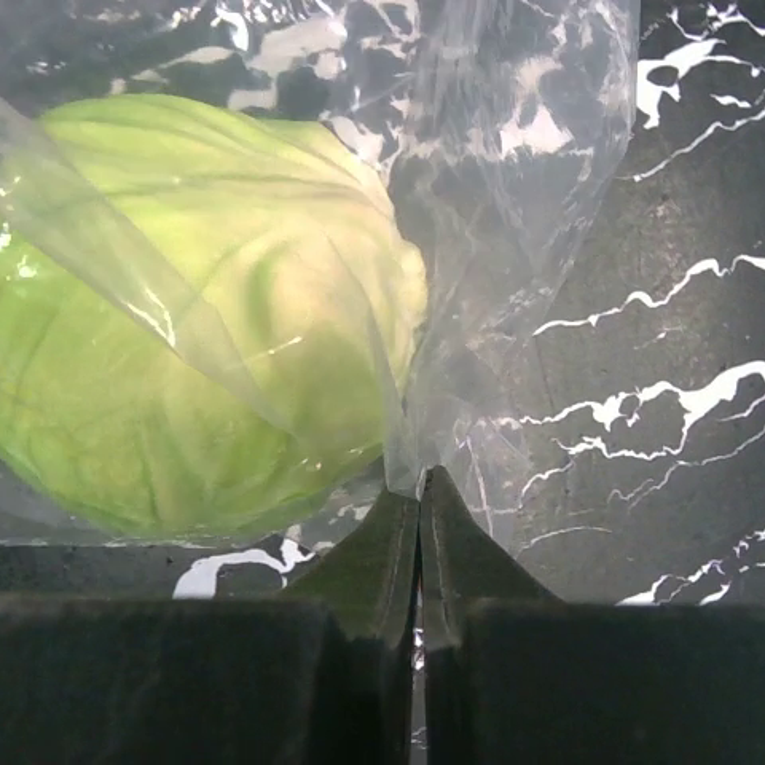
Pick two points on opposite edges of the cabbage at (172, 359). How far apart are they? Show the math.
Actual size ≈ 8.9 cm
Edge pixels: (140, 535), (220, 109)
Size in the image = √((220 - 140)² + (535 - 109)²) = 433 px
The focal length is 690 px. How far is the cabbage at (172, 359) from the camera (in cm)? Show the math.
Depth = focal length · actual size / size in the image = 690 · 8.9 / 433 = 14.2 cm
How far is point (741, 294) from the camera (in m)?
0.217
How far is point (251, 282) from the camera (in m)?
0.129
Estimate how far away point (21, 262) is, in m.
0.126
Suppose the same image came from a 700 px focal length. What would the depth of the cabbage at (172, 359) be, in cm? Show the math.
Depth = focal length · actual size / size in the image = 700 · 8.9 / 433 = 14.4 cm
